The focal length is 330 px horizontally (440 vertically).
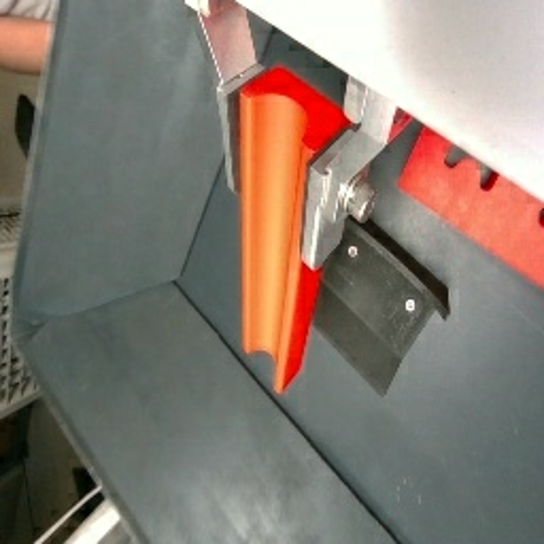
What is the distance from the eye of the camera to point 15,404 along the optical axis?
1142mm

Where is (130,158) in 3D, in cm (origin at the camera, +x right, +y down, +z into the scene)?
(-17.0, -10.7, 41.6)

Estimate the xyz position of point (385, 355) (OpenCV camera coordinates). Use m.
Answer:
(0.135, 0.071, 0.373)

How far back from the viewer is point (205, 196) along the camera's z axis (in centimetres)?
45.6

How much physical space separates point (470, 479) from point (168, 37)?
49.8cm

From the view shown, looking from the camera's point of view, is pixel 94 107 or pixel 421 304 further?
pixel 94 107

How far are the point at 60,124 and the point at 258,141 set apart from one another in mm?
351

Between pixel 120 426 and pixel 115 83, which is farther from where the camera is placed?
pixel 120 426

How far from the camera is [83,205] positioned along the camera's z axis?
430mm

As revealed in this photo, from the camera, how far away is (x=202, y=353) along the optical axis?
0.477m

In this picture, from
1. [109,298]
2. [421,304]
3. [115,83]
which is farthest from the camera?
[109,298]

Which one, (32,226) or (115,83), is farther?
(32,226)

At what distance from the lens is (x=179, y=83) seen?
389 millimetres

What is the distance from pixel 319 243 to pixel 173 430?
38.8 cm

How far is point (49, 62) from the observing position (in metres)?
0.358

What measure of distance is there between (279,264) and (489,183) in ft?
0.728

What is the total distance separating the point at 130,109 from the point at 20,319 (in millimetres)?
298

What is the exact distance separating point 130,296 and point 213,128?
0.232m

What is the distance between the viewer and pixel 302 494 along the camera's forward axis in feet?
1.377

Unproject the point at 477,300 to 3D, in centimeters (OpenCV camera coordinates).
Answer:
(21.6, 2.2, 33.6)

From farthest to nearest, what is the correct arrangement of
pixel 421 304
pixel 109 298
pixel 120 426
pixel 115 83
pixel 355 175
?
1. pixel 109 298
2. pixel 120 426
3. pixel 115 83
4. pixel 421 304
5. pixel 355 175

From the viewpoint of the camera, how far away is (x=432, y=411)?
371mm

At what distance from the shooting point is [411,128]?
34.1cm
